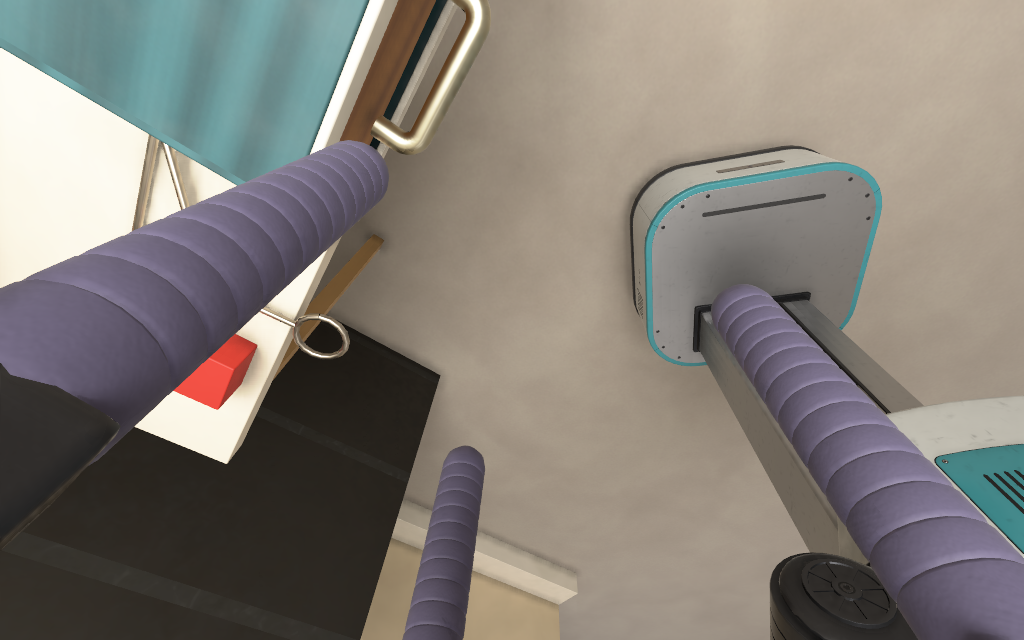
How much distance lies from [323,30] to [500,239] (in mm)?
1063

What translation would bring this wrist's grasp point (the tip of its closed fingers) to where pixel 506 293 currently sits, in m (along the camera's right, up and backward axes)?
(-0.021, 0.087, -1.212)

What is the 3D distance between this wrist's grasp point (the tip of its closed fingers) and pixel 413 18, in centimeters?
24.7

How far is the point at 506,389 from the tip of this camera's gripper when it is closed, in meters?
1.453

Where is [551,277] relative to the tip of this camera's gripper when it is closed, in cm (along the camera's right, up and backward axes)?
(12.0, 13.5, -117.3)

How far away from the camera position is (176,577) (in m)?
0.757

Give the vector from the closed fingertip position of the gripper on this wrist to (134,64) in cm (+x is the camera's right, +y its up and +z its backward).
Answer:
(-19.3, 13.0, -7.0)

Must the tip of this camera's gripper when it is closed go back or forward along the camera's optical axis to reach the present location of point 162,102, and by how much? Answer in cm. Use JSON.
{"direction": "forward", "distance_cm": 7.9}

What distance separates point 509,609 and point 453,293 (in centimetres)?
165.9

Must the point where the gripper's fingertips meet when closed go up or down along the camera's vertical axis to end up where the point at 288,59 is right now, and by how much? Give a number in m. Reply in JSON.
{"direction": "up", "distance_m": 0.130}

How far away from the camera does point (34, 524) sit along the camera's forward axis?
27.67 inches

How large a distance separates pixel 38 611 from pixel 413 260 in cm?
100.7

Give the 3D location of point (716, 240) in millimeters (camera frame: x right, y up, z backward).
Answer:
(465, 181, -956)

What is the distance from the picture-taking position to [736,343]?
0.361 ft

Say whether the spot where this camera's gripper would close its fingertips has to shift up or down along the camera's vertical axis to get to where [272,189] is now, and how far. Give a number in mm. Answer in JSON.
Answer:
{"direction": "up", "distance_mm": 23}

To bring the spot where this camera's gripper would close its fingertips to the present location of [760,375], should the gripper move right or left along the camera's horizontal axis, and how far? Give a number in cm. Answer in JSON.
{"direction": "right", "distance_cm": 5.5}

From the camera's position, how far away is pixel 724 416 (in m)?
1.586

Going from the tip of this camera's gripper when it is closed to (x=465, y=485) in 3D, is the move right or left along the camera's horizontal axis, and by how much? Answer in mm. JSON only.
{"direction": "left", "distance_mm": 20}

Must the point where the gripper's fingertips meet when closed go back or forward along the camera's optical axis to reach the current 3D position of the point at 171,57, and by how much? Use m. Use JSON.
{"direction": "forward", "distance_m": 0.068}

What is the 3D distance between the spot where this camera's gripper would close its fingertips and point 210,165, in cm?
21.6
